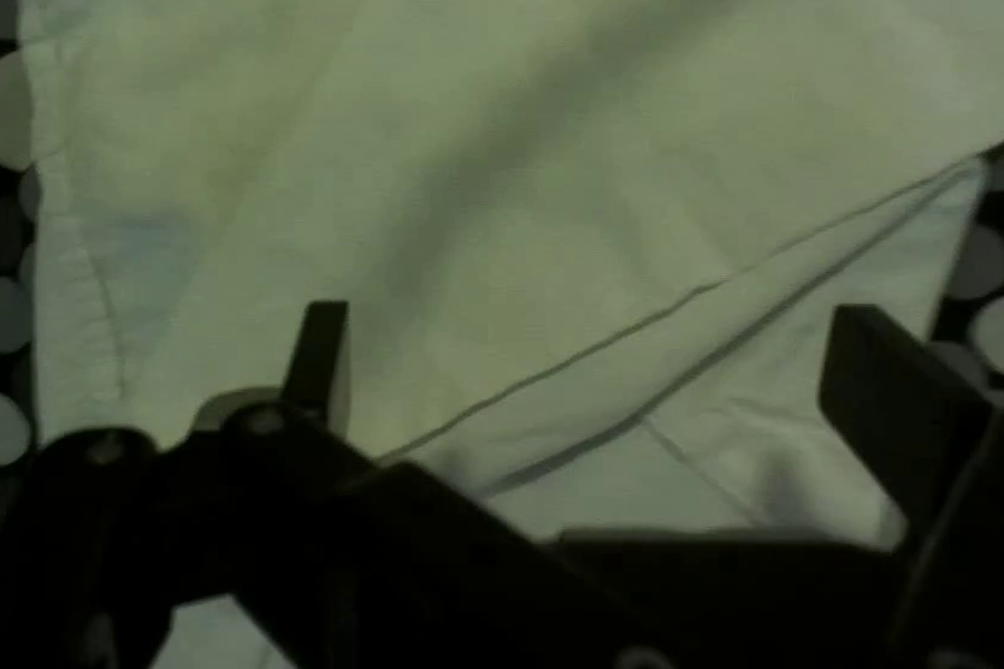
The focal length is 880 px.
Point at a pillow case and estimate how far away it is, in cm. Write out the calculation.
Pixel: (604, 102)
Edge pixels: (39, 172), (982, 172)
Size in the image = 982 − 39 = 943 px
Physical size ≈ 30.9 cm
Distance from the camera = focal length × physical size ÷ size in the image = 880 × 30.9 ÷ 943 = 28.8 cm
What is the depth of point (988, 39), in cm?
25.7
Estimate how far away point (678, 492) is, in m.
0.273
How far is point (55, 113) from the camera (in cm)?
32.4
